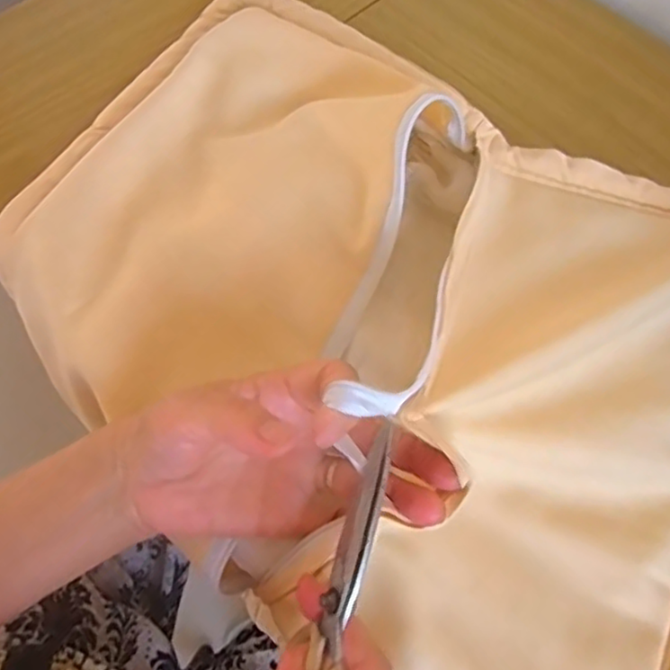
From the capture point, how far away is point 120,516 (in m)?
0.286

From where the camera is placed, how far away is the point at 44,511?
28.4 centimetres

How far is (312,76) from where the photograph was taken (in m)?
0.382

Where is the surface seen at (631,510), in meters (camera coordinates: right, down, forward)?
(0.133, 0.078, 0.314)

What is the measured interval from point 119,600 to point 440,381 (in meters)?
0.394

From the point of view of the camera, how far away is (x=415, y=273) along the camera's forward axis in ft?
1.163

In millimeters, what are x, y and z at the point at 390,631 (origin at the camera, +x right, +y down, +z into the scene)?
(22, 123, 285)

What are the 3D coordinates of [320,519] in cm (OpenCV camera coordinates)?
(-0.7, 8.0, 29.0)

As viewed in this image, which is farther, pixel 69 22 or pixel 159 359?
pixel 69 22

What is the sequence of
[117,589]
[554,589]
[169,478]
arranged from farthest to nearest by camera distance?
[117,589], [554,589], [169,478]

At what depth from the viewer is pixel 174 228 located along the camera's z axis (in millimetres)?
341

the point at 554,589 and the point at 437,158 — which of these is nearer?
the point at 554,589

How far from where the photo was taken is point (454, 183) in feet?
1.204

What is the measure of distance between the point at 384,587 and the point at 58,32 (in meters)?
0.411

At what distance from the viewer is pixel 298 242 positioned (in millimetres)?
341

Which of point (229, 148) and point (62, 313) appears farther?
point (229, 148)

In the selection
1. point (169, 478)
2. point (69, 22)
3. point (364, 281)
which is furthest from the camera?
point (69, 22)

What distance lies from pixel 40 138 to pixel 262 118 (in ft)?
0.476

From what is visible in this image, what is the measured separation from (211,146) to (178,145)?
0.021 meters

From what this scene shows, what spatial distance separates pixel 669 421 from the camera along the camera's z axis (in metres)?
0.324

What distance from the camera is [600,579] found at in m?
0.307

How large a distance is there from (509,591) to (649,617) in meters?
0.062

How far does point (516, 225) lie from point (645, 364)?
0.090m
